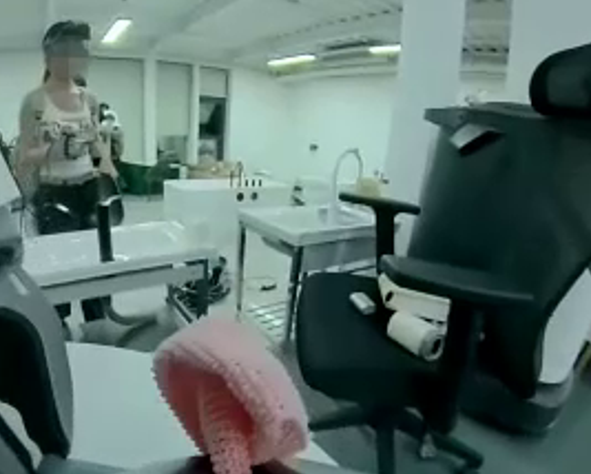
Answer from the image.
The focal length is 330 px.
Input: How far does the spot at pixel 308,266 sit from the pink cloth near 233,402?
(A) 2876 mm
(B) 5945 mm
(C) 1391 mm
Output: (C) 1391 mm
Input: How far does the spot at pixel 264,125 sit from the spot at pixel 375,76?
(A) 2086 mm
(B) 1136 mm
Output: (A) 2086 mm
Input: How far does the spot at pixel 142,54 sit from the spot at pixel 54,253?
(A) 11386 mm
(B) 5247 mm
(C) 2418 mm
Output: (B) 5247 mm
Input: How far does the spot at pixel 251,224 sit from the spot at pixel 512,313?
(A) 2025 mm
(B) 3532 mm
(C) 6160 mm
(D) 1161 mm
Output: (D) 1161 mm
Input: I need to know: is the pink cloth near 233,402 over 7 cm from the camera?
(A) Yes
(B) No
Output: (A) Yes
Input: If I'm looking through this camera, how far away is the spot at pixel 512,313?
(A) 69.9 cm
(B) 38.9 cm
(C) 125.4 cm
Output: (A) 69.9 cm
